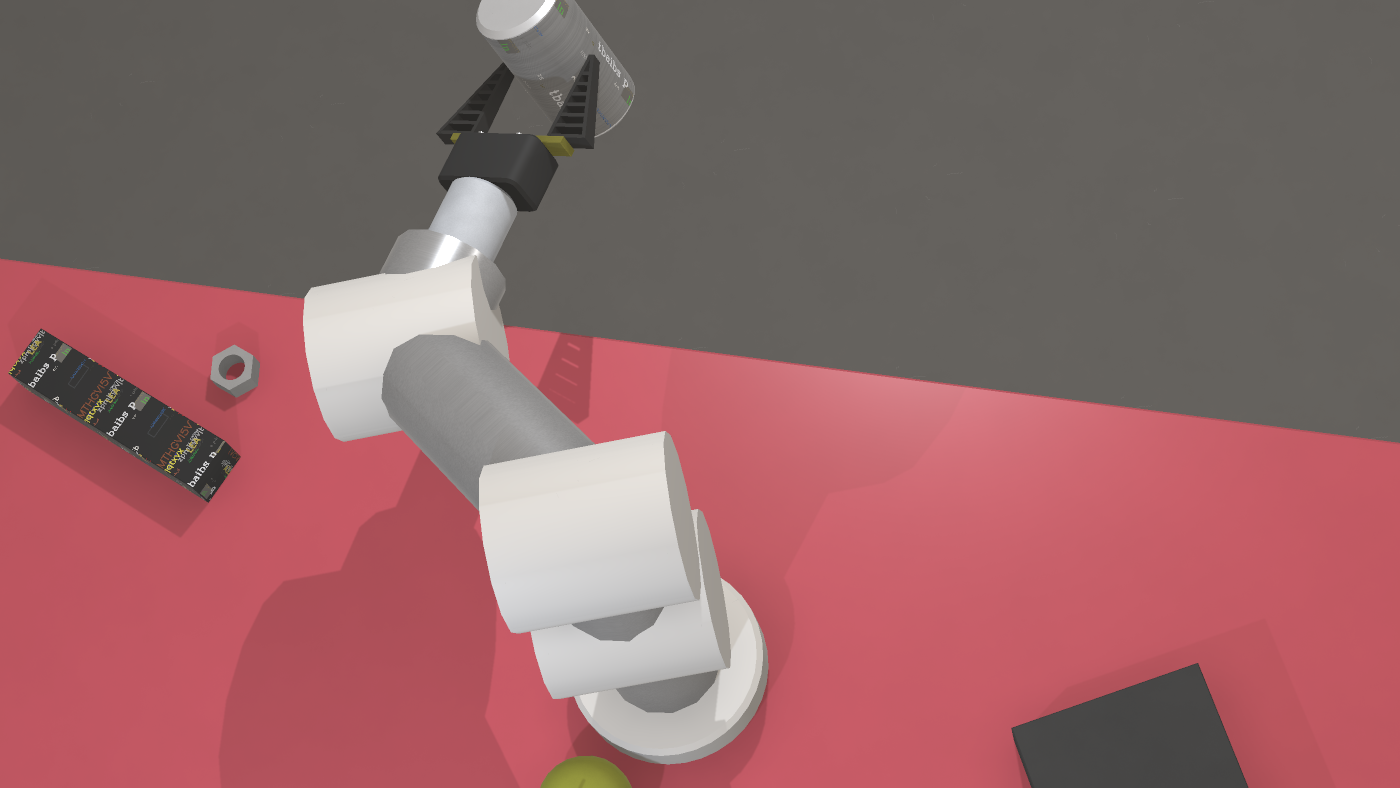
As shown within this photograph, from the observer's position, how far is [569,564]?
1517 millimetres

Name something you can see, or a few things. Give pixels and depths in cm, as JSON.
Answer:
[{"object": "nut", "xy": [229, 360], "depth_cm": 195.2}]

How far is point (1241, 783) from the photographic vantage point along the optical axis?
1.69 metres

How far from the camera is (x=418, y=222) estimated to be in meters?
2.83

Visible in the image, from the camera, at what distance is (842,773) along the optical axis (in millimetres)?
1773

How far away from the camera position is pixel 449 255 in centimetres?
170.5

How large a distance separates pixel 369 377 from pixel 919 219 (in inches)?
46.00

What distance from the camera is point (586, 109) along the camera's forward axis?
176.4cm

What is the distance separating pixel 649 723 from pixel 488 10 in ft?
1.67

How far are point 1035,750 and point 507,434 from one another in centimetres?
42.6

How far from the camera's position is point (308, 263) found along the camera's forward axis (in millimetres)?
2834

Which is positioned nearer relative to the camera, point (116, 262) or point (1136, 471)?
point (1136, 471)

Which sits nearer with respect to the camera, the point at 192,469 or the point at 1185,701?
the point at 1185,701

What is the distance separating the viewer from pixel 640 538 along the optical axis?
4.960 feet

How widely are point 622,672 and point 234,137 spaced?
1.44m

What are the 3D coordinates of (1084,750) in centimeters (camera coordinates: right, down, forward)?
(25.7, 23.8, 171.1)

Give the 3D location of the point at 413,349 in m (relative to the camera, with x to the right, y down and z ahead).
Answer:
(-0.186, -0.029, 1.659)

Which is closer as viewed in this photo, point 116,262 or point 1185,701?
point 1185,701
